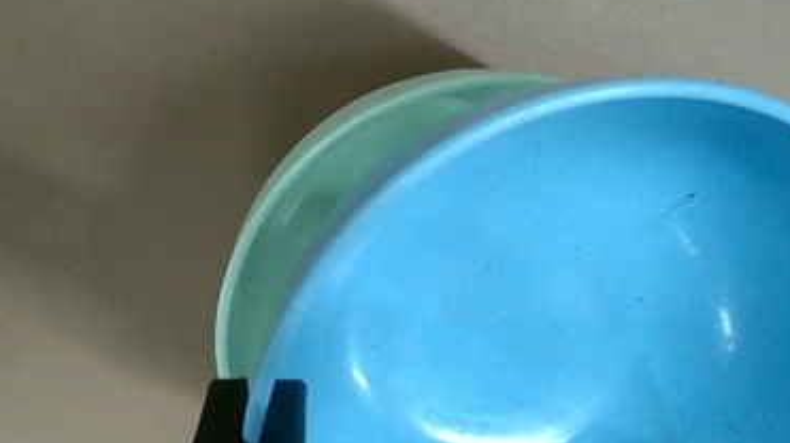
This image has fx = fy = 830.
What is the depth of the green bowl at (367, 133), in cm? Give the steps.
Physical size ≈ 8.9 cm
Edges: (217, 315), (473, 68)
Size in pixels = √((473 - 217)² + (315 - 68)²) = 356 px
Distance from the camera = focal length · physical size / size in pixels = 830 · 8.9 / 356 = 20.8 cm
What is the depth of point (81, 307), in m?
0.253
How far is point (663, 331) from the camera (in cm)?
17.9
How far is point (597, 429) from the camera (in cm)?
18.6
